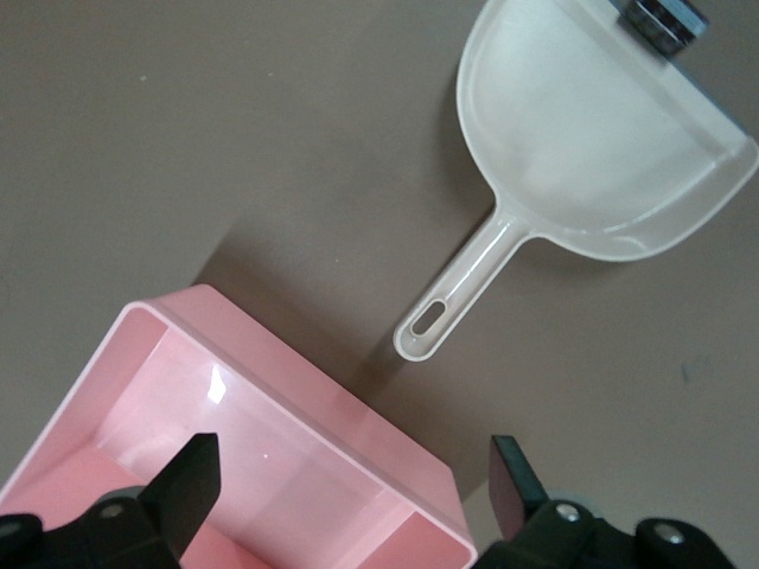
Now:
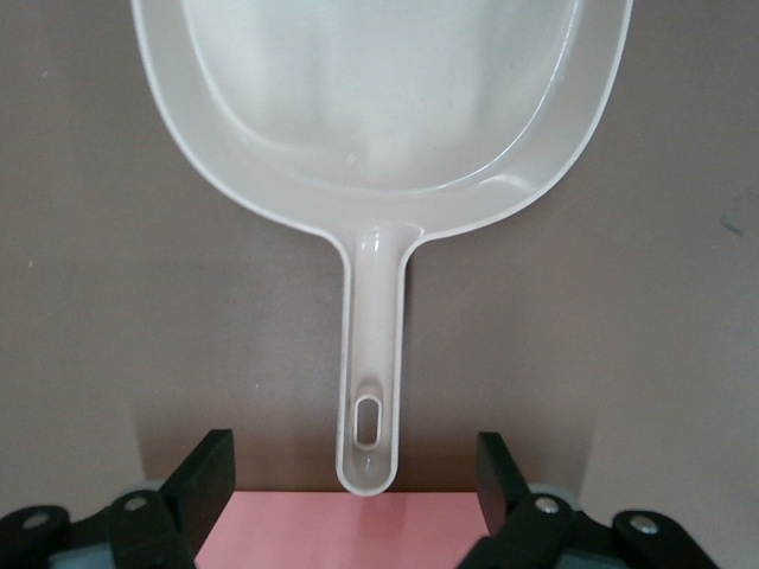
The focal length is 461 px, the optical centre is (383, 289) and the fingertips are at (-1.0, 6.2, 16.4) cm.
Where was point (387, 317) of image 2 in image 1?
[486, 268]
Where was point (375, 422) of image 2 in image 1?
[431, 323]
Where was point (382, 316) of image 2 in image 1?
[484, 266]
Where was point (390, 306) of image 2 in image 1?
[492, 263]
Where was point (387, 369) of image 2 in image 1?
[462, 298]
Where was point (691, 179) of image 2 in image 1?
[684, 327]
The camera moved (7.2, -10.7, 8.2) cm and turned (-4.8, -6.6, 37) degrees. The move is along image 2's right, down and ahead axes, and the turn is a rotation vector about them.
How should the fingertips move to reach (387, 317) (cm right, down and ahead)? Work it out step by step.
In image 1: (486, 268)
Lens distortion: small
Corrected for the turn = (486, 268) rotated by (4.8, 6.6, -37) degrees = (494, 153)
Parallax in y = 153 - 317 = -164 px
Pixels from centre = 153 - 289 = -136 px
Depth = (focal length · move down - pixels from centre · move ahead) / parallax = (461 · (-10.7) - (-136) · 8.2) / (-164) = (-4932.7 - (-1115.2)) / (-164) = -3817.5 / (-164) = 23.3 cm
Right of the camera = (x - centre x) · depth / focal length = (387 - 383) · 23.3 / 461 = 0.2 cm
Down from the camera = (y - centre y) · depth / focal length = (317 - 289) · 23.3 / 461 = 1.4 cm
Offset = (right, down, depth) - fingertips = (0.2, 1.4, 23.3) - (-1.0, 6.2, 16.4) = (1.2, -4.8, 6.9) cm
Would the fingertips close on that exact spot? no
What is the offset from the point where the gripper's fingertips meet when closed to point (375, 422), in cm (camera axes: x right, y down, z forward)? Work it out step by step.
In image 1: (431, 323)
Lens distortion: small
Corrected for the turn = (431, 323) rotated by (4.8, 6.6, -37) degrees = (481, 234)
Parallax in y = 234 - 422 = -188 px
Pixels from centre = 234 - 289 = -55 px
Depth = (focal length · move down - pixels from centre · move ahead) / parallax = (461 · (-10.7) - (-55) · 8.2) / (-188) = (-4932.7 - (-451)) / (-188) = -4481.7 / (-188) = 23.8 cm
Right of the camera = (x - centre x) · depth / focal length = (375 - 383) · 23.8 / 461 = -0.4 cm
Down from the camera = (y - centre y) · depth / focal length = (422 - 289) · 23.8 / 461 = 6.9 cm
Offset = (right, down, depth) - fingertips = (-0.4, 6.9, 23.8) - (-1.0, 6.2, 16.4) = (0.6, 0.7, 7.4) cm
Would the fingertips close on that exact spot? no
